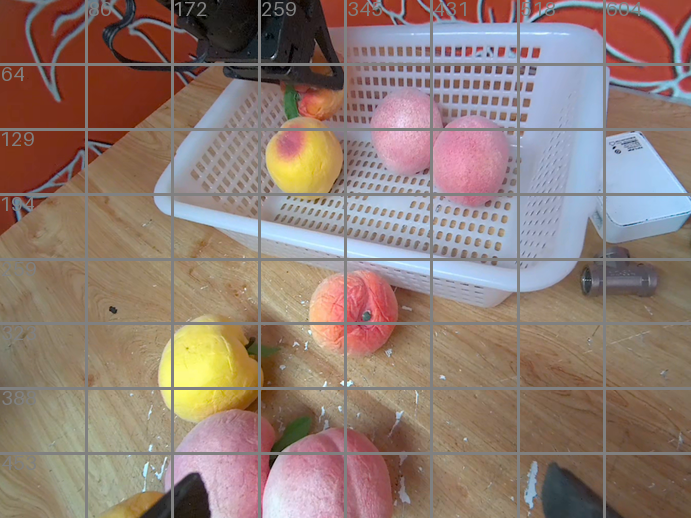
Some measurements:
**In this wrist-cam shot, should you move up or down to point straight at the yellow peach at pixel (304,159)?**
Up.

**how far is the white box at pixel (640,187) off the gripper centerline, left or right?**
Right by 235 millimetres.

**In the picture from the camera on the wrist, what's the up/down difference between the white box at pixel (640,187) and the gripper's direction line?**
Up by 27 millimetres.

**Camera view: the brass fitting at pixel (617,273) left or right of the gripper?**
Right.

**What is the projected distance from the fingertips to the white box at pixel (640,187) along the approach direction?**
Approximately 258 millimetres.

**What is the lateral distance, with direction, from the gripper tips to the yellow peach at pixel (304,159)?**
Left by 78 millimetres.

